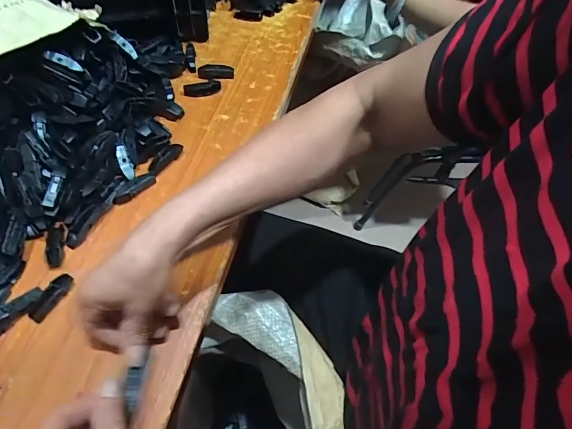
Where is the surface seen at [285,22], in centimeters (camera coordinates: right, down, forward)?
(-0.4, -31.5, 64.9)

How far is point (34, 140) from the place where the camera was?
0.41m

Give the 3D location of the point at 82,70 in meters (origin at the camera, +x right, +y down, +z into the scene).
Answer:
(-0.252, -0.178, 0.457)

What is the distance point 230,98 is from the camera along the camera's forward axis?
0.55 metres

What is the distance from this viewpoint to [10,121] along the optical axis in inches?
16.46

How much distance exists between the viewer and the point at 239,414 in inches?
30.29

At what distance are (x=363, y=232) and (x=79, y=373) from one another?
89.4cm

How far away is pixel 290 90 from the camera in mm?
562

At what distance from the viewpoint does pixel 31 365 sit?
0.34m

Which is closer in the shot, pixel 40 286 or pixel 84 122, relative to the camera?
pixel 40 286

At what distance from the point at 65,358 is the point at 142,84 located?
0.37 meters

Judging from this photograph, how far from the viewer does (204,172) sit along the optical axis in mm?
480

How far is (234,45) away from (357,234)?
0.67m

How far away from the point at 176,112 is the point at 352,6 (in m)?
0.54

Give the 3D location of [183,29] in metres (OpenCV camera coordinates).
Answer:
(-0.157, -0.280, 0.579)

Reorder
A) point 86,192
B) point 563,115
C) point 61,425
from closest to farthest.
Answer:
point 563,115 < point 61,425 < point 86,192

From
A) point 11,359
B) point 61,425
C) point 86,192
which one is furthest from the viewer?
point 86,192

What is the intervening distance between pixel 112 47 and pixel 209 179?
0.965 ft

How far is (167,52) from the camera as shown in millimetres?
555

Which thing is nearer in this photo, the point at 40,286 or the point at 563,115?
the point at 563,115

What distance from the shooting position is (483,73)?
0.25m

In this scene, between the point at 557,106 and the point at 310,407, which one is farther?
the point at 310,407

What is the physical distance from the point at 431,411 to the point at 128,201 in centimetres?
36.5
